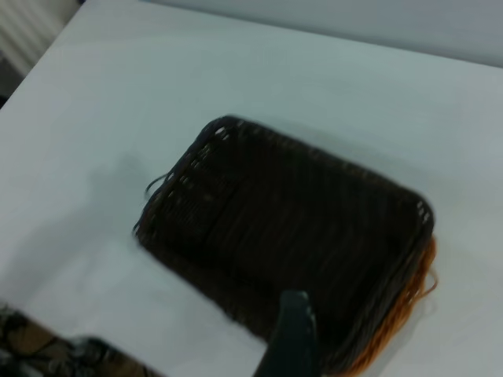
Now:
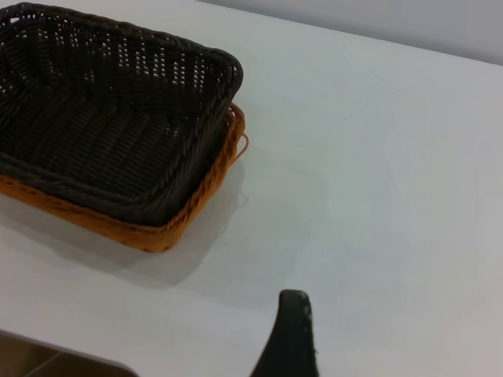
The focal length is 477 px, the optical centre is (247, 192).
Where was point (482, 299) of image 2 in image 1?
out of view
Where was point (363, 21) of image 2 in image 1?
out of view
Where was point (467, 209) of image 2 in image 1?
out of view
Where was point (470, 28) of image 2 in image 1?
out of view
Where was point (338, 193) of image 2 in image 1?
out of view
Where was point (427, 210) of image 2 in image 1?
out of view
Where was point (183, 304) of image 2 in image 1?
out of view
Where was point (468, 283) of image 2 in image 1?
out of view
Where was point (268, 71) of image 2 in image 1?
[472, 147]
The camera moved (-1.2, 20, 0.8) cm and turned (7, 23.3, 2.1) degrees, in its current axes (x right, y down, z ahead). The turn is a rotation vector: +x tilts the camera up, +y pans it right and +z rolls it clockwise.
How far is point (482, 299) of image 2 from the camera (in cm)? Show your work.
In image 1: out of view, so can't triangulate
Depth: about 51.8 cm
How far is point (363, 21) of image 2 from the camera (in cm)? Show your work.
In image 1: out of view, so can't triangulate
Depth: about 79.6 cm
